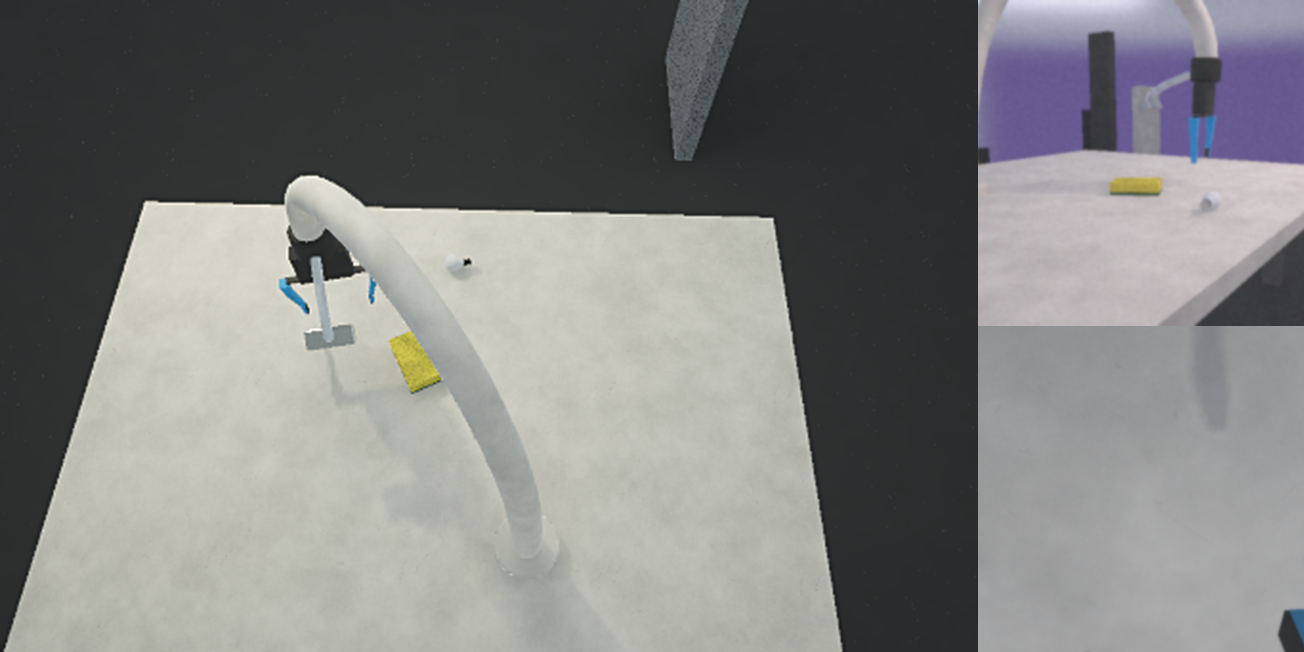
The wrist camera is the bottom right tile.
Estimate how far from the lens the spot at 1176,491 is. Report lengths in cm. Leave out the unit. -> 17.0
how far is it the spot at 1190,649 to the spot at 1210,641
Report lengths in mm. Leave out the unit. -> 11
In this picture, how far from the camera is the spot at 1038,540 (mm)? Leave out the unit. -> 177
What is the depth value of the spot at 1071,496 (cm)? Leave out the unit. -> 16.8
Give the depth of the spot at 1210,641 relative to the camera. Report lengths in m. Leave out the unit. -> 0.210
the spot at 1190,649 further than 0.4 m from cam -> No.
